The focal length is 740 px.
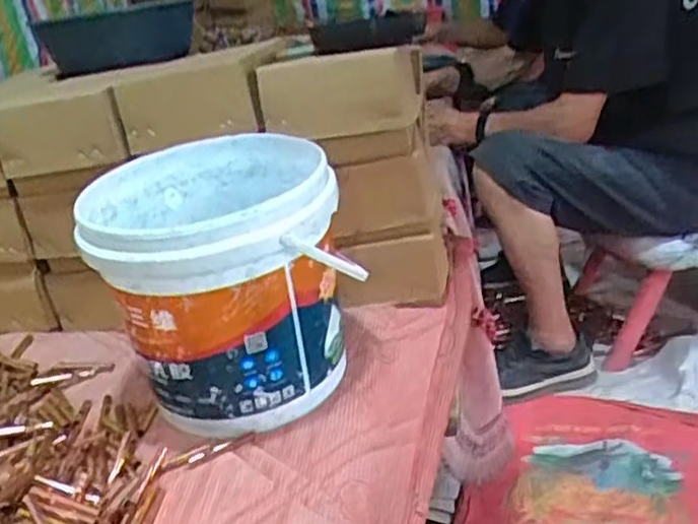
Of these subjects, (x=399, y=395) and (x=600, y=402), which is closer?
(x=399, y=395)

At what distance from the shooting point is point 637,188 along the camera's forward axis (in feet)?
4.18

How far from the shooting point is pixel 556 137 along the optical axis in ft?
3.90

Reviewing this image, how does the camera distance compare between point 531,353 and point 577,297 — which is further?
point 577,297

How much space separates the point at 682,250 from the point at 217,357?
1.08m

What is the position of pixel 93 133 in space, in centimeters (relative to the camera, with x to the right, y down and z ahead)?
(-24.3, -12.2, 70.8)

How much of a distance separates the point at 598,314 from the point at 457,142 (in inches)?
22.41

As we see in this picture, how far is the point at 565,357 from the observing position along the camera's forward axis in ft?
4.58

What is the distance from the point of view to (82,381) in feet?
2.38

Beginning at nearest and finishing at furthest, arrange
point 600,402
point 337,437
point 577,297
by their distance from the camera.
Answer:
1. point 337,437
2. point 600,402
3. point 577,297

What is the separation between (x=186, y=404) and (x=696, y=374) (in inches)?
43.41

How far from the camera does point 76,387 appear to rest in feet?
2.36

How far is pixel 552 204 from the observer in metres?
1.23

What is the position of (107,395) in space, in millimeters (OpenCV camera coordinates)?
(-223, 123, 683)

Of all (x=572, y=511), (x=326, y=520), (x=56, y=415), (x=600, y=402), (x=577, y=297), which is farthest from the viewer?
(x=577, y=297)

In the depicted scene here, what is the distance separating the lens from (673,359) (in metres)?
1.43

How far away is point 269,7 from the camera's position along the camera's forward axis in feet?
7.25

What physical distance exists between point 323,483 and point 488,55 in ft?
4.09

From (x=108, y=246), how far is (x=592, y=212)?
924mm

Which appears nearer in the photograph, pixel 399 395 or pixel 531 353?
pixel 399 395

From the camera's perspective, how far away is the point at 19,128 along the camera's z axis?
712 mm

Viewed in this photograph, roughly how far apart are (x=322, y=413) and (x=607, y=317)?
3.800 feet

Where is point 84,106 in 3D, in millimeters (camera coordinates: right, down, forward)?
(-248, -146, 697)
